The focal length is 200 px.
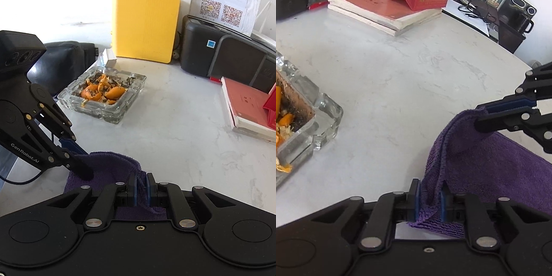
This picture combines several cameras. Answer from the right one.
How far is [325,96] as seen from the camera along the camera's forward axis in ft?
0.51

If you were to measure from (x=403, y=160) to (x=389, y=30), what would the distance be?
252 mm

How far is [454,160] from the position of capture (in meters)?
0.20

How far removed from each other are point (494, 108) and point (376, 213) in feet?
0.45

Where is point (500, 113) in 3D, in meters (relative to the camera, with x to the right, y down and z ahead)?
(0.075, -0.021, 0.157)

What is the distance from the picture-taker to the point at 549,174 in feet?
0.80

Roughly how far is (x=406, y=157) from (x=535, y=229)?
0.471 feet

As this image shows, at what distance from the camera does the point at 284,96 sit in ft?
0.52

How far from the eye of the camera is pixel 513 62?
0.47 meters

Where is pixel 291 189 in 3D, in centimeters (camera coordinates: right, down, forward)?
(-10.2, 4.2, 13.5)

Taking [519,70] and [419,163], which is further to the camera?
[519,70]

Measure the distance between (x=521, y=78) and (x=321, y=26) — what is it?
0.46 metres

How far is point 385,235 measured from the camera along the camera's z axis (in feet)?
0.21

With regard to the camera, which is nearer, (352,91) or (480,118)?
(480,118)

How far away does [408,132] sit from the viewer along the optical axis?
0.21m

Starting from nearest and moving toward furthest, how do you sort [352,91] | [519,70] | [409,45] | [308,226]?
1. [308,226]
2. [352,91]
3. [409,45]
4. [519,70]

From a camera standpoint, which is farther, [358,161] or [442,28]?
[442,28]

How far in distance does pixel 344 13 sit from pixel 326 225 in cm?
39.6

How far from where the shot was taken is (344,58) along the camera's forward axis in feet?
0.80

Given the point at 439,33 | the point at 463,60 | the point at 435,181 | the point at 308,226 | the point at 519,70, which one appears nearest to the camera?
the point at 308,226

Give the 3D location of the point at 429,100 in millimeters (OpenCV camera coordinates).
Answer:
(19, -47, 248)

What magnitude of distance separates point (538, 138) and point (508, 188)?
95 millimetres

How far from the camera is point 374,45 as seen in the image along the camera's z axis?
28.3 centimetres
